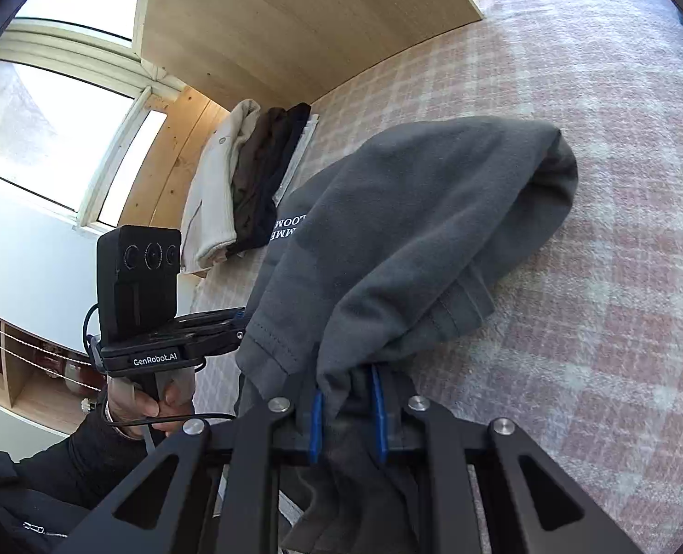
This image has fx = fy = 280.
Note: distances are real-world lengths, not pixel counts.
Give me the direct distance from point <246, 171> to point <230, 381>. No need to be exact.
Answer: 28cm or so.
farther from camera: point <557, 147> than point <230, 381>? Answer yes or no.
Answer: no
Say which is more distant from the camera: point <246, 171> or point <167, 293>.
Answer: The farther one is point <246, 171>.
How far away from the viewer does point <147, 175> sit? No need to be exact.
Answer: About 52cm from the camera.
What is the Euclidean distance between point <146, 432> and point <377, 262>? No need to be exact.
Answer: The distance is about 20cm.
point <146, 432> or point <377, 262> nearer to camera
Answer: That's point <377, 262>.
